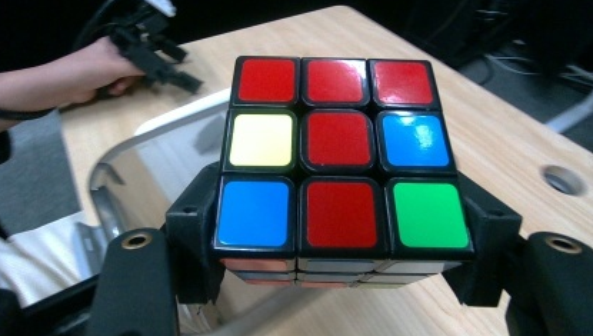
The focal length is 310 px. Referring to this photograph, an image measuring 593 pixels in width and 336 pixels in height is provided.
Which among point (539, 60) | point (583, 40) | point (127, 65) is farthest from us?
point (539, 60)

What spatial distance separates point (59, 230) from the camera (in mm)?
354

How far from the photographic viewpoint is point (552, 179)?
1.307ft

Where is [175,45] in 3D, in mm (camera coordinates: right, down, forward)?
(-192, -194, 487)

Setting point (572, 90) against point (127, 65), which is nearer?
point (127, 65)

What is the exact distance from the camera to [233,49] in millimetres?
562

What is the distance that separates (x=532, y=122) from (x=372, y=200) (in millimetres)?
527

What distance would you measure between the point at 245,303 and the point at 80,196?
0.228 meters

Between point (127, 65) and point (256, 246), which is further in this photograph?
point (127, 65)

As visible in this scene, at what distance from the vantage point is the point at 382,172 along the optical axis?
80mm

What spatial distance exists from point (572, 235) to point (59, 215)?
4.537ft

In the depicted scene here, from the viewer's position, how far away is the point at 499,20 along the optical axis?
1587 mm

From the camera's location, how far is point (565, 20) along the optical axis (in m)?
1.312

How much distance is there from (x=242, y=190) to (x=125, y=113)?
0.437m

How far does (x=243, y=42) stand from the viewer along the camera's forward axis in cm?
57.9

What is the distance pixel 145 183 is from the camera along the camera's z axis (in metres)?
0.252

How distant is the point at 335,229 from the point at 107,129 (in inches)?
17.28

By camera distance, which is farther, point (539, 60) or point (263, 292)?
point (539, 60)

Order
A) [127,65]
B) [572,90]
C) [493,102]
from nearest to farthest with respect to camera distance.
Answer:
[127,65] < [493,102] < [572,90]

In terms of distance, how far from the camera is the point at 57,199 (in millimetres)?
1139

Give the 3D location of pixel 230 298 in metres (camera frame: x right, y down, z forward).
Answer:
(-0.060, 0.118, 0.282)

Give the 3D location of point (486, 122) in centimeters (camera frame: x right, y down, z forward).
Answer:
(28.5, -6.9, 46.4)

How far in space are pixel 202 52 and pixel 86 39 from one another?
0.572 feet
